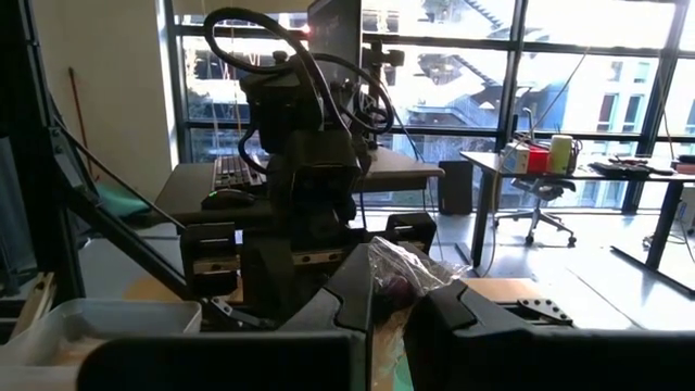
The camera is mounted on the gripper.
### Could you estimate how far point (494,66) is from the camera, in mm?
Depth: 3306 mm.

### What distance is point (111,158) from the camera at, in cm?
Close to 311.2 cm.

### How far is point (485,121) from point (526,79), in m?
Estimated: 0.518 m.

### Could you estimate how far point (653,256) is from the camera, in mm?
Close to 2564 mm.

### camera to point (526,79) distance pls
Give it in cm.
Somewhere near 332.3 cm.

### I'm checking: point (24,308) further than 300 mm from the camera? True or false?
true

